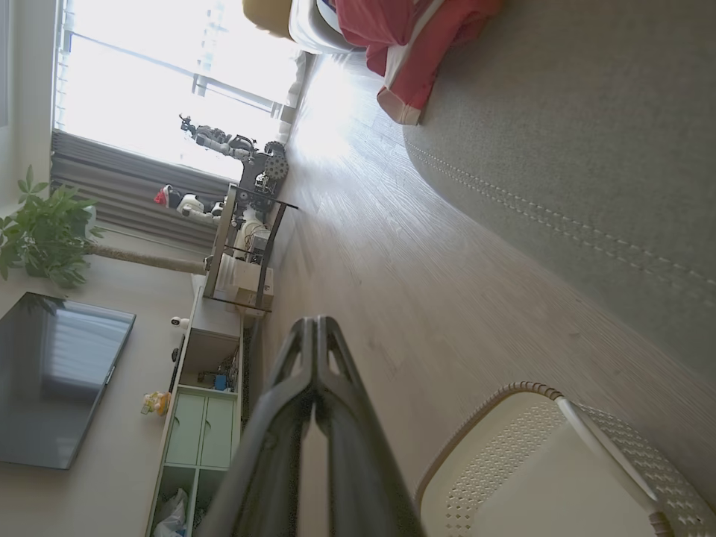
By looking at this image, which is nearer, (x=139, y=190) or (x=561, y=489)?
(x=561, y=489)

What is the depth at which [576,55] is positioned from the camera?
18.5cm

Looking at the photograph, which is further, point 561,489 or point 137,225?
point 137,225

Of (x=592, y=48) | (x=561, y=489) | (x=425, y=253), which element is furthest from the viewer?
(x=425, y=253)

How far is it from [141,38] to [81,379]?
3132 mm

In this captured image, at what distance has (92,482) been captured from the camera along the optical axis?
5.514 ft

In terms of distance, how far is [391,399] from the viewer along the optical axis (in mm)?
927

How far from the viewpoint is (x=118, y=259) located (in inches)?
126.71

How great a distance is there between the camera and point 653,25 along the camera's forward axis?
15.3 cm

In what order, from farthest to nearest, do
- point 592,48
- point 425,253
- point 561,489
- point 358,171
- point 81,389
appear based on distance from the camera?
1. point 81,389
2. point 358,171
3. point 425,253
4. point 561,489
5. point 592,48

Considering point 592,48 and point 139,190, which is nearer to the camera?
point 592,48

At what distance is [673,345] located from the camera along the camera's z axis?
17.7 centimetres

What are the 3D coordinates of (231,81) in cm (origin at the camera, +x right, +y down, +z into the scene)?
(-126.3, -187.1, 358.4)

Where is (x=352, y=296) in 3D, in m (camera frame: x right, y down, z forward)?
(-0.022, 0.099, 1.293)

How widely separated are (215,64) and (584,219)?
4130 millimetres

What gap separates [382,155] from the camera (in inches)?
52.65

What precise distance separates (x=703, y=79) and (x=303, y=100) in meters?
3.639

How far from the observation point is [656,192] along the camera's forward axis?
6.10 inches

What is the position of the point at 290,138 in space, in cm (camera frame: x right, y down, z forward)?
(-68.8, -131.8, 372.0)

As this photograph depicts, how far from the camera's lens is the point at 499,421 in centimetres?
45.7

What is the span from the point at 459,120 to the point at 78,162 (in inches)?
175.55

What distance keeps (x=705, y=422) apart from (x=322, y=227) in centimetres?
156.7

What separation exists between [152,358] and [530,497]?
2.600 metres
